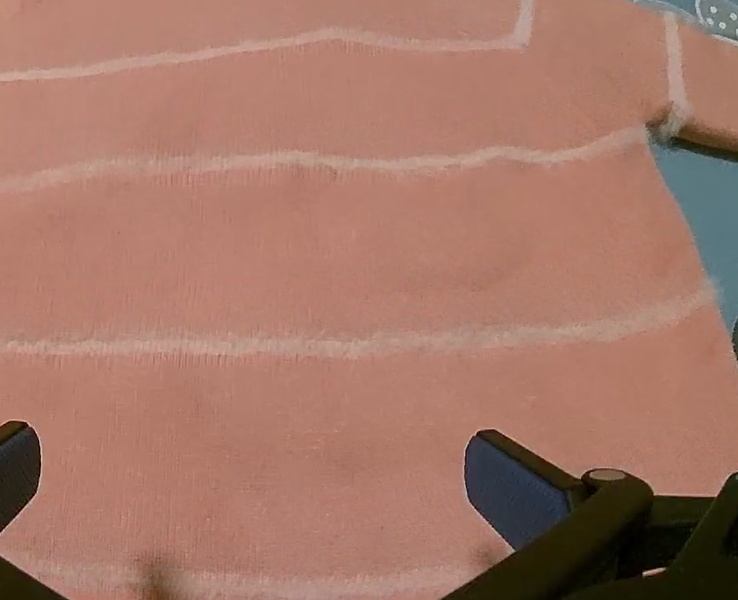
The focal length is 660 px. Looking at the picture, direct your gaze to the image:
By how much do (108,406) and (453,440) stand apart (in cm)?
12.4

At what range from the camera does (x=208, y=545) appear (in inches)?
8.00

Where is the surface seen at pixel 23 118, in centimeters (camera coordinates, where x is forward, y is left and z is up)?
(30.0, 17.6, 9.4)

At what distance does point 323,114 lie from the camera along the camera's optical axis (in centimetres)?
30.7

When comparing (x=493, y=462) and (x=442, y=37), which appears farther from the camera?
(x=442, y=37)

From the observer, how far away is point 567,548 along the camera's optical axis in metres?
0.077

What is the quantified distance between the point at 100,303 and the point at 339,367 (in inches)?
3.81

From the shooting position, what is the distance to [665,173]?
319mm

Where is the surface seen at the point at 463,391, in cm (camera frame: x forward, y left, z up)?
(24.1, -3.5, -3.3)

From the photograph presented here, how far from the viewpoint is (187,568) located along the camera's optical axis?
0.650 feet

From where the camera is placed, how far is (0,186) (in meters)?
0.273

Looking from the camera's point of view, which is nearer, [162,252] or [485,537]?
[485,537]

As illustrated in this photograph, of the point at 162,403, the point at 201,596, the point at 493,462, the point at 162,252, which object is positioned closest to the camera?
the point at 493,462

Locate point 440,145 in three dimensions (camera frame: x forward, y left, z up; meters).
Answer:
(0.304, -0.034, 0.071)

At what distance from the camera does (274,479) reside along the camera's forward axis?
217mm

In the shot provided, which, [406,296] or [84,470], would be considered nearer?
[84,470]

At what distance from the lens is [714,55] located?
14.99 inches

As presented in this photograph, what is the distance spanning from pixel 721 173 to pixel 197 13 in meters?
0.310

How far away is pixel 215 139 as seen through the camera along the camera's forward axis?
294 millimetres

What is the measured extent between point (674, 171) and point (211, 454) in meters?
0.266

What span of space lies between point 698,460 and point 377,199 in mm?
172

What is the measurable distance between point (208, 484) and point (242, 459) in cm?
1.4

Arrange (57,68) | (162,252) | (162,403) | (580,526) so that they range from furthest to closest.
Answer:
(57,68) → (162,252) → (162,403) → (580,526)
